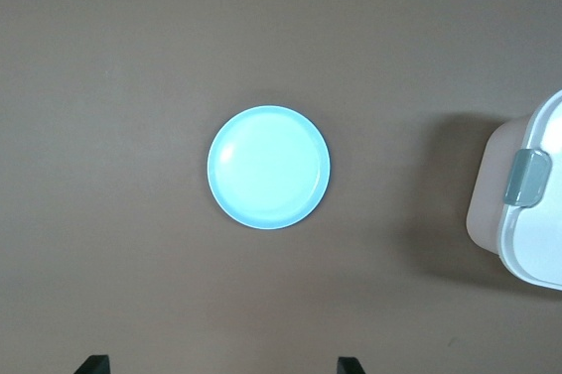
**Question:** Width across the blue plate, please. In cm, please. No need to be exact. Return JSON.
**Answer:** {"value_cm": 18}

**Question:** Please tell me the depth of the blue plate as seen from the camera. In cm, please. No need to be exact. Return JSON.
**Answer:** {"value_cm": 59}

